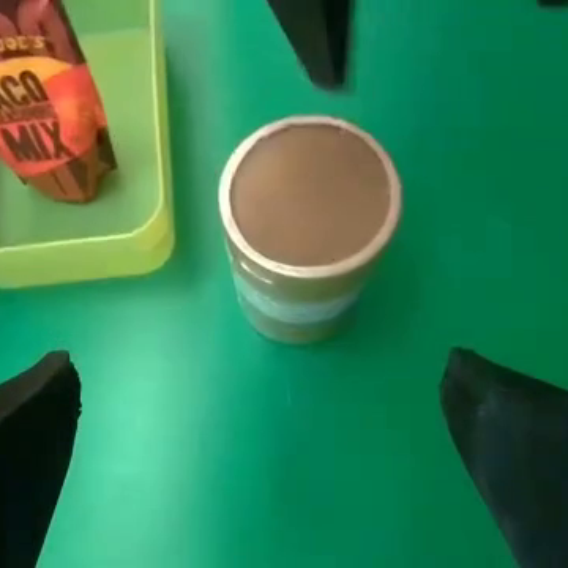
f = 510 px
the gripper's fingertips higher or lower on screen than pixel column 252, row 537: Higher.
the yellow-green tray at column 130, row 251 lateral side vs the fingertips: Left.
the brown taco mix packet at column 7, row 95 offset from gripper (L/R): 10.4 centimeters to the left.
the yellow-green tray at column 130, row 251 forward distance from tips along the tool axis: 13.4 centimeters.
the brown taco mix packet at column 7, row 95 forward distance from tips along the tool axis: 14.9 centimeters.
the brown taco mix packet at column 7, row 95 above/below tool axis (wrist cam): 5.9 centimeters up.
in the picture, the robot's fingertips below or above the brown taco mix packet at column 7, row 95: Below.
